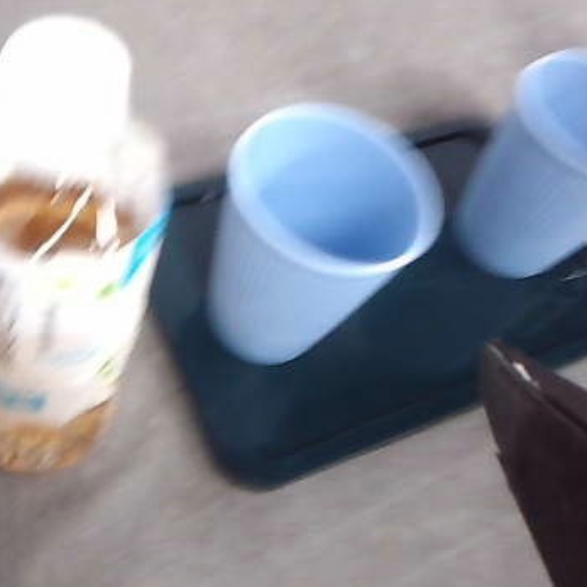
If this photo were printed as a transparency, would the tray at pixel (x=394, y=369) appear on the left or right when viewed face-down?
left

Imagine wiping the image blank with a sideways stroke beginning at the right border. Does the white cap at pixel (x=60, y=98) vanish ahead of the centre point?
no

